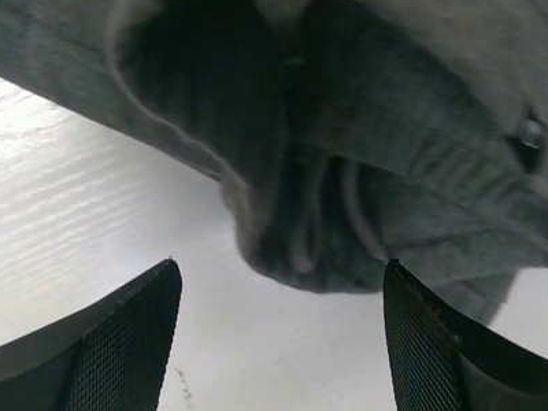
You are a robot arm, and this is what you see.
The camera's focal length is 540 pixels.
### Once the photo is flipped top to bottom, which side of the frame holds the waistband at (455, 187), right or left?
Right.

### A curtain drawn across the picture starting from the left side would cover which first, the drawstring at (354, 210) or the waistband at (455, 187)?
The drawstring.

